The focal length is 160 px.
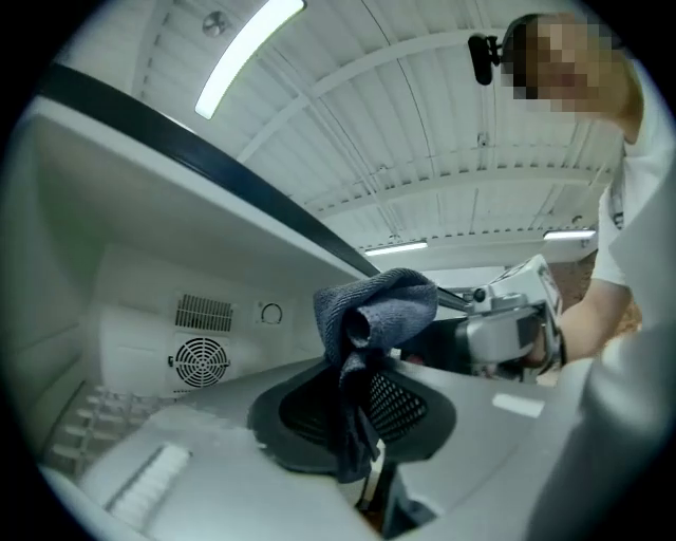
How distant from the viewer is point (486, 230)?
7.646 ft

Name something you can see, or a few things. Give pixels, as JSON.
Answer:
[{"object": "small ring-shaped dial", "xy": [271, 314]}, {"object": "round fan grille", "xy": [199, 362]}]

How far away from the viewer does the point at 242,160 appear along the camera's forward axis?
4.980ft

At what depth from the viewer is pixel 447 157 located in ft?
4.51

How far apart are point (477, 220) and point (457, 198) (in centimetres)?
73.3

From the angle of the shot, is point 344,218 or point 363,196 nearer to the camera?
point 363,196

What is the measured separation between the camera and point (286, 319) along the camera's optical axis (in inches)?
12.65

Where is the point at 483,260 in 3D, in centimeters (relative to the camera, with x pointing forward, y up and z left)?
(275.2, 30.0, -298.3)

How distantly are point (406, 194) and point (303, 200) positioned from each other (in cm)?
162.0

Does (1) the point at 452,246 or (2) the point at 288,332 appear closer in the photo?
(2) the point at 288,332

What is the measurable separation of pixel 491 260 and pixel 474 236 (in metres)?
0.75

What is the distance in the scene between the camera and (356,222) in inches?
109.51

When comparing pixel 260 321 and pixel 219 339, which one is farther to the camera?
pixel 260 321

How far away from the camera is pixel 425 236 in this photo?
9.735 ft

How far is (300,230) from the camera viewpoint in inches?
4.20

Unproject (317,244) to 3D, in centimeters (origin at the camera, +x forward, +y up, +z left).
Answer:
(12.1, 2.3, 2.0)

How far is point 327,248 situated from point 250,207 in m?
0.07

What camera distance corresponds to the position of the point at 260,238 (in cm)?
9.5
